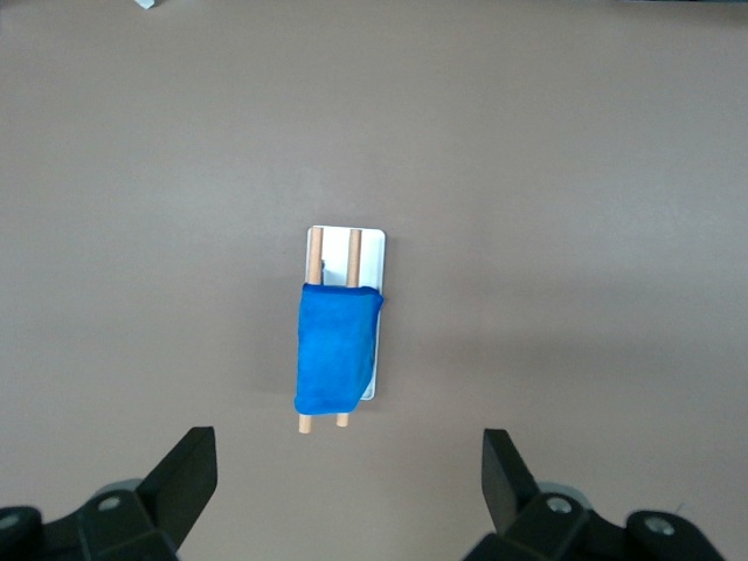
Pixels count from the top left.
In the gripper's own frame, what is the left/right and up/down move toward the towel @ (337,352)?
Left: 38 mm; down: 48 mm.
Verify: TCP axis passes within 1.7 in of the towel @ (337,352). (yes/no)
No.
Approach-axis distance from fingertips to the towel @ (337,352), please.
362 mm.
